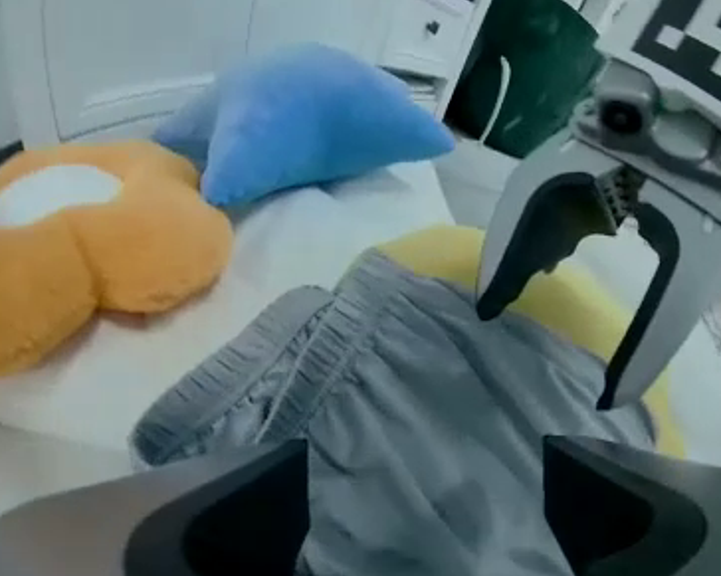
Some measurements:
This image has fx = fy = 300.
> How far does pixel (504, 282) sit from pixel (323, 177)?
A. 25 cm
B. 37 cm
A
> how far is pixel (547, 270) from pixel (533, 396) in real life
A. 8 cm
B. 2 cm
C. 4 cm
A
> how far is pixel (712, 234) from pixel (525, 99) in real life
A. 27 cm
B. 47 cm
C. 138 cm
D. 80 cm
C
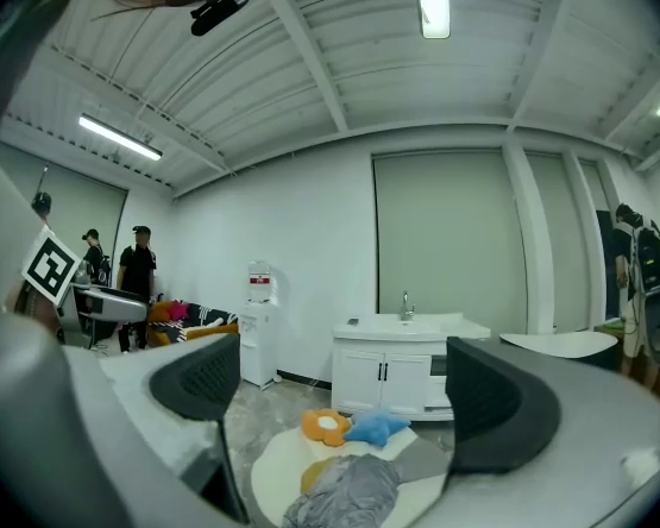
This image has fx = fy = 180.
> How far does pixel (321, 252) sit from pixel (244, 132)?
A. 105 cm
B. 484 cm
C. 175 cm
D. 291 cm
C
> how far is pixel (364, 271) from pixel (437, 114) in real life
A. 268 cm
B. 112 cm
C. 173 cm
C
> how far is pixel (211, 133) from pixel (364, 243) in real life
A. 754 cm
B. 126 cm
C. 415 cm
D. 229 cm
D
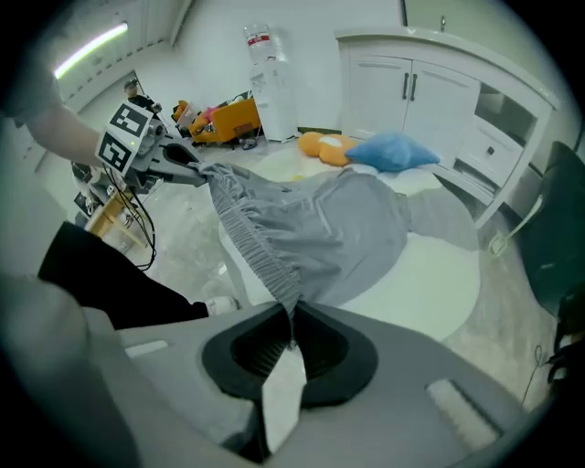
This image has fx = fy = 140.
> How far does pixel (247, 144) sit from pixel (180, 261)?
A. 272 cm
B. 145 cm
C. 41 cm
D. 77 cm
B
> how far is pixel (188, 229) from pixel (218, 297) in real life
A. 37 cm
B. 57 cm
B
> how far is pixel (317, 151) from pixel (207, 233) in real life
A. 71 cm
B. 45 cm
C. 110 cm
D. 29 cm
A
